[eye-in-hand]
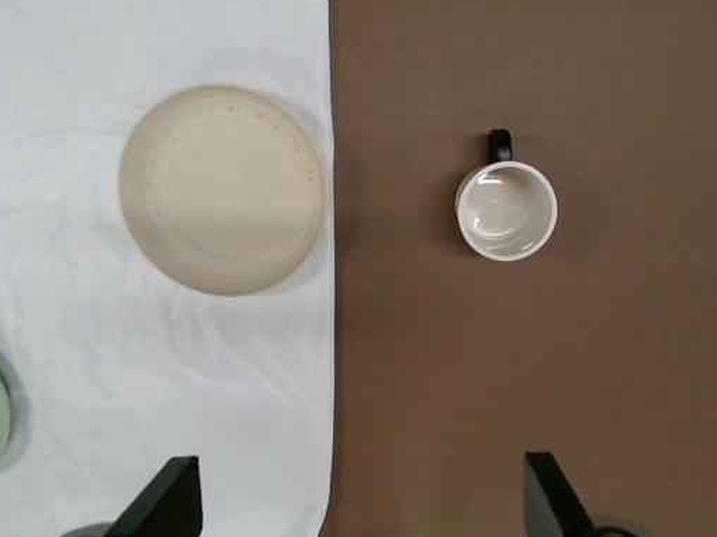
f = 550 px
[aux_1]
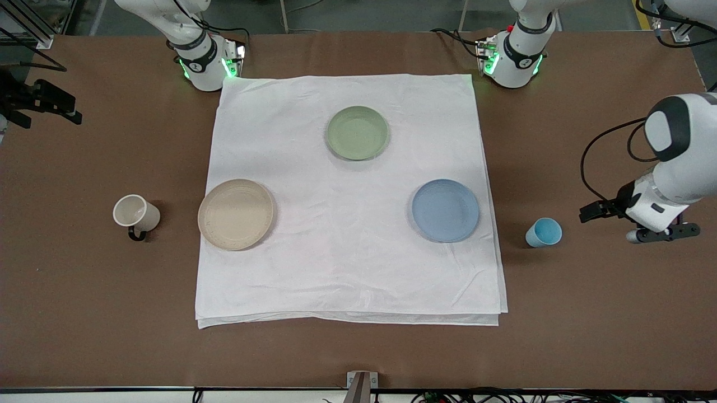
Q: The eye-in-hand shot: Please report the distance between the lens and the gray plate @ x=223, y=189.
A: 0.603 m.
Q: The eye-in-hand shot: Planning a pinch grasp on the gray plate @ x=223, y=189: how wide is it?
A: 0.227 m.
